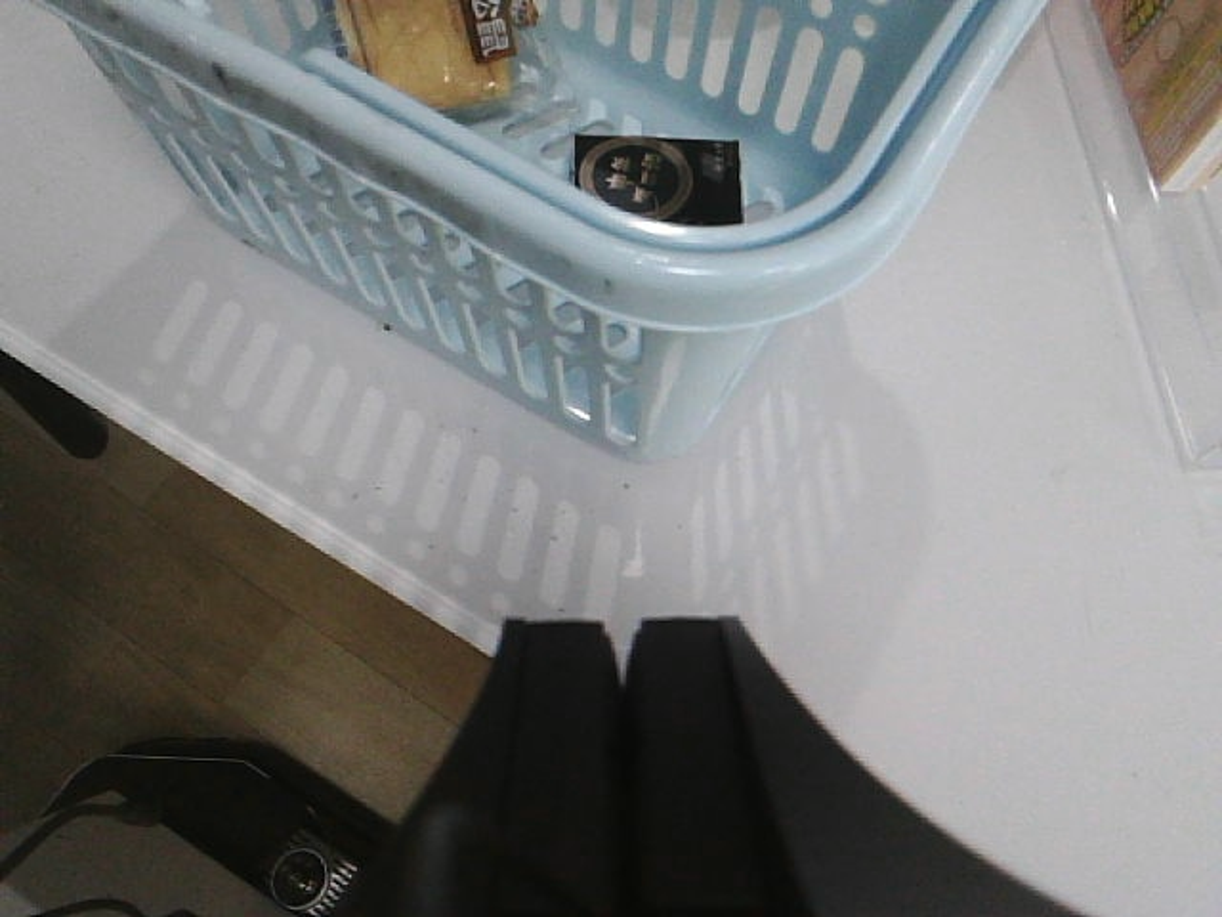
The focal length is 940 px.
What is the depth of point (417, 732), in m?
1.087
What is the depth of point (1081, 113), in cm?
47.4
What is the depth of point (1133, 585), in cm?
37.0
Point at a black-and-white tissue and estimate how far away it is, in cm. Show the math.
Pixel: (659, 176)
Endpoints: (574, 177), (740, 184)
Size in the image = sqrt((740 - 574)^2 + (184 - 177)^2) = 166 px
Actual size ≈ 7.2 cm
Distance from the camera = focal length * actual size / size in the image = 940 * 7.2 / 166 = 40.8 cm
